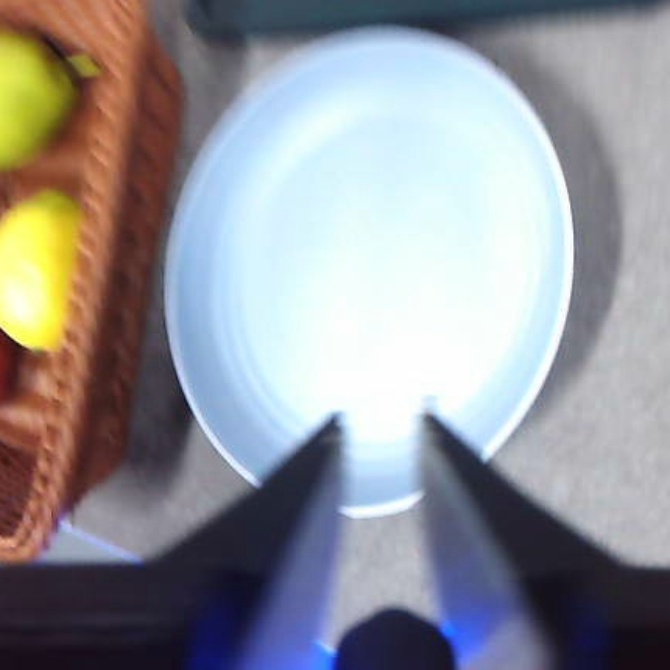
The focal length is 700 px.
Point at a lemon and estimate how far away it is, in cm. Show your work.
Location: (27, 268)
Opposite edges: (16, 342), (43, 190)
Size in the image = sqrt((43 - 16)^2 + (342 - 190)^2) = 154 px
True size ≈ 8.1 cm
Depth = focal length * true size / size in the image = 700 * 8.1 / 154 = 36.8 cm
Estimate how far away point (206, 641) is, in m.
0.06
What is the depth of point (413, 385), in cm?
29.5
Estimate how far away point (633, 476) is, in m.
0.25
